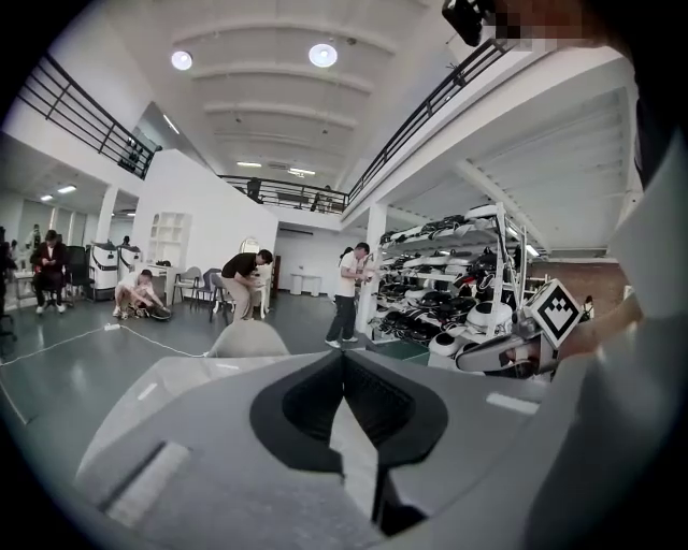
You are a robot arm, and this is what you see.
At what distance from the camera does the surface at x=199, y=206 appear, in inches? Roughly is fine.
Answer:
110 inches
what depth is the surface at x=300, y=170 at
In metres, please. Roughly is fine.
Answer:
7.21 metres
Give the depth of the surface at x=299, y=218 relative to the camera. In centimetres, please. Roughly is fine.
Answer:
486 centimetres
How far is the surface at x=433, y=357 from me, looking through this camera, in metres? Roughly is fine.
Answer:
0.69 metres
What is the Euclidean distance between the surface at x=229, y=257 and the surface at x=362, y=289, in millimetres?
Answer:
2917 millimetres
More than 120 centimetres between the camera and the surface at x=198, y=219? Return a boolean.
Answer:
True
